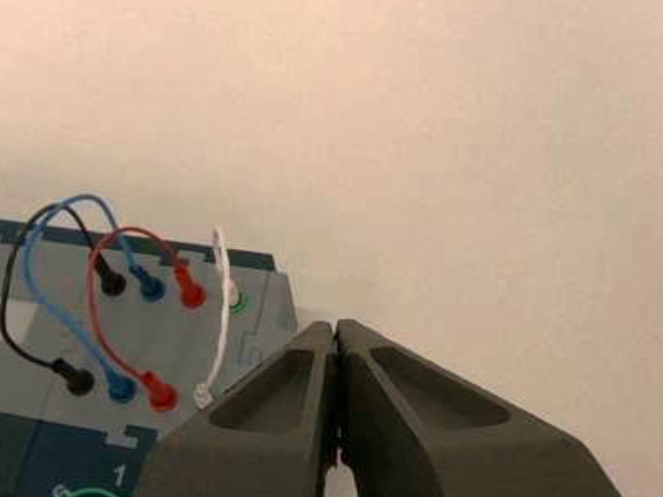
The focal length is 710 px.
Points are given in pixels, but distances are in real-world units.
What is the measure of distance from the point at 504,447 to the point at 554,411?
14.63 inches

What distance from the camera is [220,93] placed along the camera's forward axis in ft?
1.836

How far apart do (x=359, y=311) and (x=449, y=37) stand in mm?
253

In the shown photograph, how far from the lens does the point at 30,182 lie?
52.9 centimetres

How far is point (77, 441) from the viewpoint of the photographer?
348 mm

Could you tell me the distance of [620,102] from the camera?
0.537m

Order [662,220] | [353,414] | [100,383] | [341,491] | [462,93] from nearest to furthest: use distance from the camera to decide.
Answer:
[353,414], [100,383], [341,491], [662,220], [462,93]

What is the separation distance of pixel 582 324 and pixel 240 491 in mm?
416

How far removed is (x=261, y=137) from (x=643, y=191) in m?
0.276

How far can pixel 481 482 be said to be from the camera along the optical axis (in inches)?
3.02

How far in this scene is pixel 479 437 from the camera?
0.284 feet

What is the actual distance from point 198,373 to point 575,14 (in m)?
0.432

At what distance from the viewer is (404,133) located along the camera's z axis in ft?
1.749

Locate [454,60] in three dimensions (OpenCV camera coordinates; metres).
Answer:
(0.098, -0.150, 0.564)

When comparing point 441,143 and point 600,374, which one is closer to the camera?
point 600,374

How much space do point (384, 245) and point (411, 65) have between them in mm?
164

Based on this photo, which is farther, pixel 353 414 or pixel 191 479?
pixel 353 414

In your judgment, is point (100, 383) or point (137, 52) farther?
point (137, 52)

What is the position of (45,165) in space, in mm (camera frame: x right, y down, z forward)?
(-222, -65, 535)

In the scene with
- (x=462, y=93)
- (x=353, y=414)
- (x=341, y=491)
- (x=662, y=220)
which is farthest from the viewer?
(x=462, y=93)

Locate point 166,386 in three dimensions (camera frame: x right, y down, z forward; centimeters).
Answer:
(-8.3, 6.9, 35.4)

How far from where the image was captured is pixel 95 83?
572 millimetres

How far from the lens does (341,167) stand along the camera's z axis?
1.708ft
